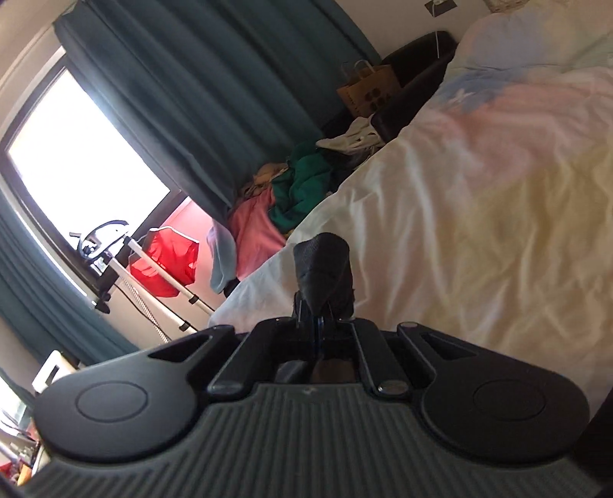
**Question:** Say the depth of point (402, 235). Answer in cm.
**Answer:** roughly 38.4 centimeters

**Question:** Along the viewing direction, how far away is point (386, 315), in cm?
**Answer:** roughly 29.7 centimeters

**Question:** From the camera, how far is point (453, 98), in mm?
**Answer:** roughly 552 millimeters

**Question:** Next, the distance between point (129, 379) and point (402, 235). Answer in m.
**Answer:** roughly 0.374 meters

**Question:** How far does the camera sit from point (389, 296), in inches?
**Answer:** roughly 12.5 inches

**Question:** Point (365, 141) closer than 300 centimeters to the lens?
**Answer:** yes

